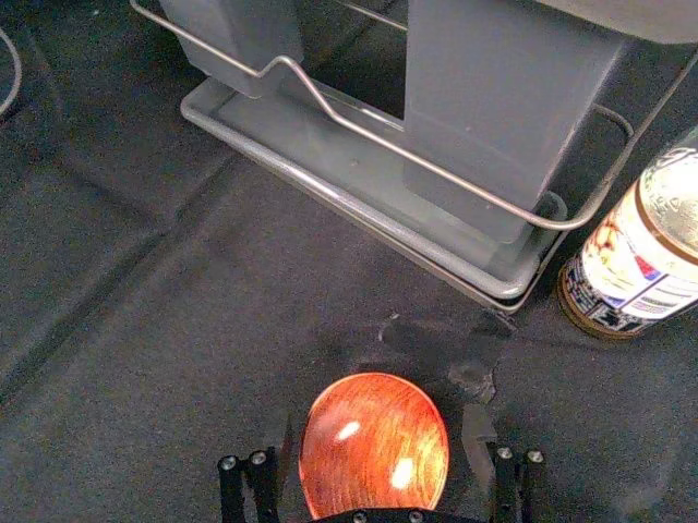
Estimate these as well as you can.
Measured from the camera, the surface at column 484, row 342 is 214 mm away.
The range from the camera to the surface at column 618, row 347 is 208 mm.
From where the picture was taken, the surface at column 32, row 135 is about 296 mm away.
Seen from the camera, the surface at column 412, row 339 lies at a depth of 218 mm.
